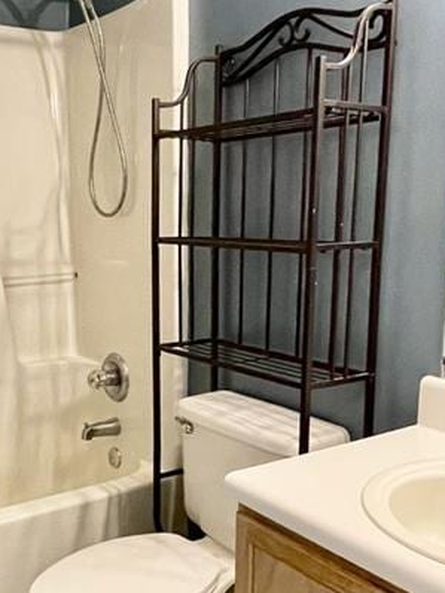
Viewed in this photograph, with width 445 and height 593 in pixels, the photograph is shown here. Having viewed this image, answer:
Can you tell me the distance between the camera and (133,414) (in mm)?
2388

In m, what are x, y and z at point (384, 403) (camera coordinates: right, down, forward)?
(0.36, 0.24, 1.67)

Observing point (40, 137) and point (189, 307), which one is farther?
point (40, 137)

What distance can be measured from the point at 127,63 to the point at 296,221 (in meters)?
0.89

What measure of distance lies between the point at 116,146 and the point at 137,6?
1.39ft

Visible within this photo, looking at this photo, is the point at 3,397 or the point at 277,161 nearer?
the point at 277,161

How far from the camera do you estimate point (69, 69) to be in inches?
106

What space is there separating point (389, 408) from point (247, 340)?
0.50 meters

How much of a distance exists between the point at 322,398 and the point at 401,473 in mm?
555

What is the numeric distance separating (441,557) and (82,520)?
1395 millimetres

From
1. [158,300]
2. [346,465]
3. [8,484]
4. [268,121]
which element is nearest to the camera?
[346,465]

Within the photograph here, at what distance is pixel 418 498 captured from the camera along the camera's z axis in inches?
50.0

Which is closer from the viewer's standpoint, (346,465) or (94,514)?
(346,465)

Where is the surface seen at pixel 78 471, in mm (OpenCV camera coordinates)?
(-522, 632, 2590)

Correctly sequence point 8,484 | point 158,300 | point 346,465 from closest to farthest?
point 346,465 < point 158,300 < point 8,484

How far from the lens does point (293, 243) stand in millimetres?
1548

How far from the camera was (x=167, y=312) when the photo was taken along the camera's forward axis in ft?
7.29

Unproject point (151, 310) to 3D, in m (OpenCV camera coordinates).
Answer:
(-0.22, 0.05, 2.30)

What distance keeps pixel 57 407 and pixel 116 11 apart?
52.9 inches

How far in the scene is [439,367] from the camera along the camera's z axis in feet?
5.08

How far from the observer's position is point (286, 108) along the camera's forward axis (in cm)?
185

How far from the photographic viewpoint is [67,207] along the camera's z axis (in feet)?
9.02

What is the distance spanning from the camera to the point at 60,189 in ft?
8.96
